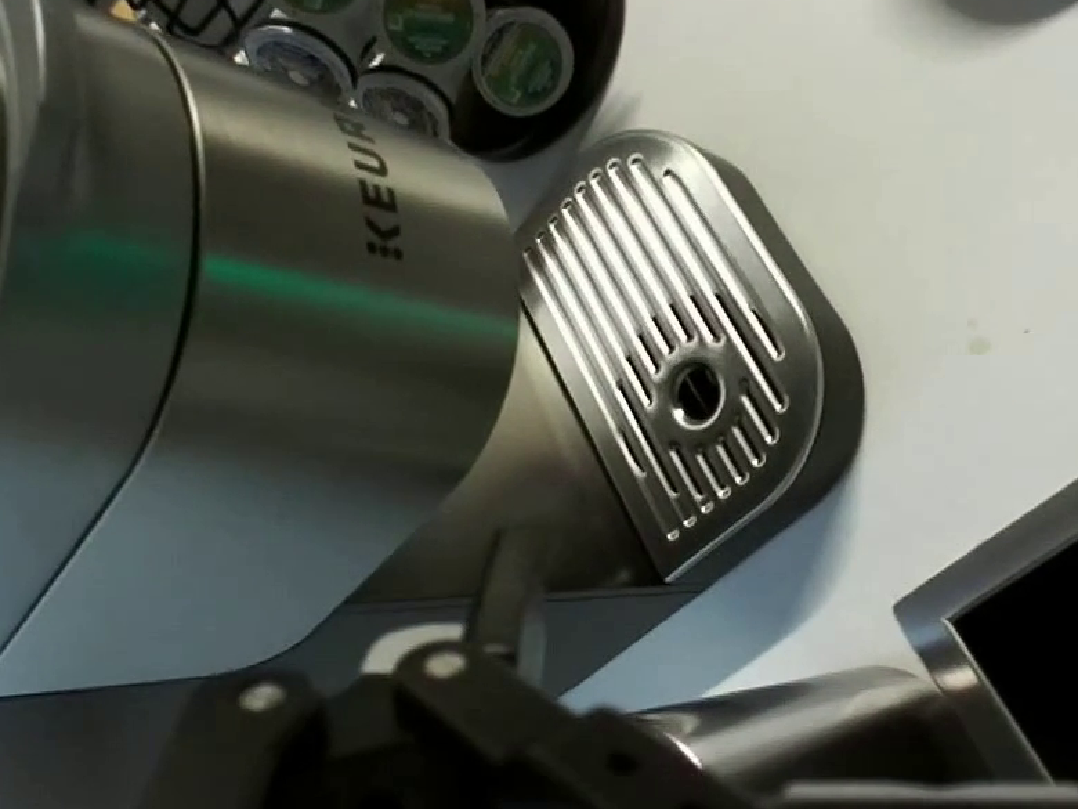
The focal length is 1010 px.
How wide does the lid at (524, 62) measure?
4.7 centimetres.

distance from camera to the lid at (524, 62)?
49.3 centimetres.

